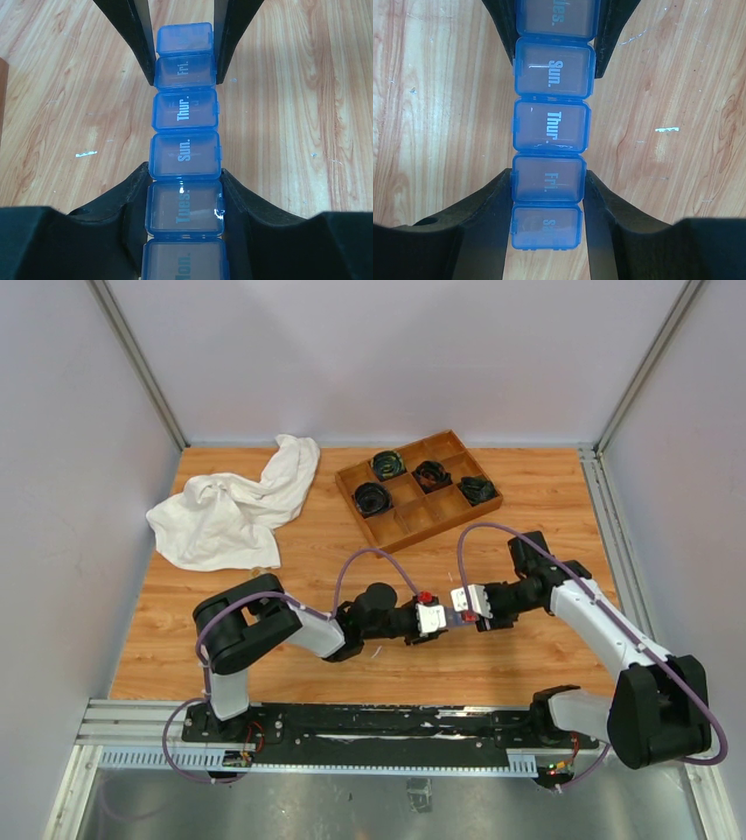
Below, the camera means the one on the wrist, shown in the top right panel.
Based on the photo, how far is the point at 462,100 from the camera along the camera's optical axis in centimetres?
18.4

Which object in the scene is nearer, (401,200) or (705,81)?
(401,200)

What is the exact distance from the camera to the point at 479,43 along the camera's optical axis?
0.178m

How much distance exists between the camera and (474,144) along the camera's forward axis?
0.194 meters

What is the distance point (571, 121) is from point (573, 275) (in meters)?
0.190

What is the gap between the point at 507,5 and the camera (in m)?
0.103

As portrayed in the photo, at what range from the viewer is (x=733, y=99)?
0.810 ft

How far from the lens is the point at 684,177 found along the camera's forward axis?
25.4 cm

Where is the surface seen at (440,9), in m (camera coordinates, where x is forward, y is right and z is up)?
(0.168, -0.080, 0.088)

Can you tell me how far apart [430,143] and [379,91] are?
4.7cm

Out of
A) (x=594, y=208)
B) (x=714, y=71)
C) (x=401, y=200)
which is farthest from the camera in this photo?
(x=714, y=71)

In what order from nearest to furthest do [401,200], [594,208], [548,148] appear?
[594,208], [548,148], [401,200]

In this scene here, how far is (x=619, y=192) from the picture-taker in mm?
238

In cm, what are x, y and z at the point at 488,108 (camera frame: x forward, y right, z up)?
(19.0, -5.4, 2.4)

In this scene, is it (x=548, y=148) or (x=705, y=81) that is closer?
(x=548, y=148)

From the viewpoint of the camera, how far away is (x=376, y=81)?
6.60 inches

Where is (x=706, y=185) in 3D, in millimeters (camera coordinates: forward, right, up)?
(264, 158, -49)

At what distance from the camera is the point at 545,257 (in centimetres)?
23.4

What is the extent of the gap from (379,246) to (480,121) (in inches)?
6.14

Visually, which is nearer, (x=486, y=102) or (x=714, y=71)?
(x=486, y=102)

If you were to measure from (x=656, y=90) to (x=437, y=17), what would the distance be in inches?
7.17

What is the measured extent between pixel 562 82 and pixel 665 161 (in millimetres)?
167
